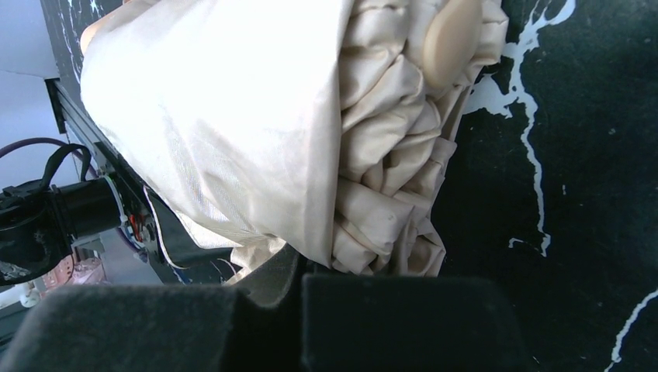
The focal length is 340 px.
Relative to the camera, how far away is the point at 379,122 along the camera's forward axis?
0.246 ft

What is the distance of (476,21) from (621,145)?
1.71 inches

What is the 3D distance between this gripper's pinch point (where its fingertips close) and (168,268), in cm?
29.9

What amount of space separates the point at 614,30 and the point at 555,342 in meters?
0.084

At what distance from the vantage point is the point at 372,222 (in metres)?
0.082

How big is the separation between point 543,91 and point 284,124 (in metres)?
0.065

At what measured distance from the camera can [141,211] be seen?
37.4 cm

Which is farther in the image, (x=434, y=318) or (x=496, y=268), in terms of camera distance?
(x=496, y=268)

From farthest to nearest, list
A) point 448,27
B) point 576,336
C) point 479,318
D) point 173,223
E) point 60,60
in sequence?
1. point 60,60
2. point 173,223
3. point 576,336
4. point 448,27
5. point 479,318

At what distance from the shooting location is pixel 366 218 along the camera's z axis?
0.082 metres

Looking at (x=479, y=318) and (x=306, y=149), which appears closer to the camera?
(x=479, y=318)

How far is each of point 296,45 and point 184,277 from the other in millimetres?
332

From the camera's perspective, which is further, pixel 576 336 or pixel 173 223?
pixel 173 223

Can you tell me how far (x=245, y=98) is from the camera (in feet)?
0.255

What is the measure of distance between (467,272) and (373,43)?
8.1 centimetres

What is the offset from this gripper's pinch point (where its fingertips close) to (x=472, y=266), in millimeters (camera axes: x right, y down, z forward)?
(55, 8, -40)

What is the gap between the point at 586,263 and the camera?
87mm

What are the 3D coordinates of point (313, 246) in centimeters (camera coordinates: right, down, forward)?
(-0.4, 1.4, 8.5)

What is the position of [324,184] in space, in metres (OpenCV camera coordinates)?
(-0.001, -0.001, 0.075)

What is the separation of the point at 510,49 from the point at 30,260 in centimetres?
42.8

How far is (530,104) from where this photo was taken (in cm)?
8.6

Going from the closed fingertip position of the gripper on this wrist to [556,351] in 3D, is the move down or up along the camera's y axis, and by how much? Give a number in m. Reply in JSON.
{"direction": "down", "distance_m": 0.030}

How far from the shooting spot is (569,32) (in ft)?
0.250

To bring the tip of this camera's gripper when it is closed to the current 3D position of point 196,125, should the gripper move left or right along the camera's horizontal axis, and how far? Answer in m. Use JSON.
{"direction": "left", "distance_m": 0.027}

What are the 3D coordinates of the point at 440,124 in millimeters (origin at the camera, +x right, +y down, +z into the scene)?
(27, -16, 82)

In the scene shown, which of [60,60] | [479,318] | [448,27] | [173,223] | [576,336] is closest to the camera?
[479,318]

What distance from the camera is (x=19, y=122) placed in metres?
0.547
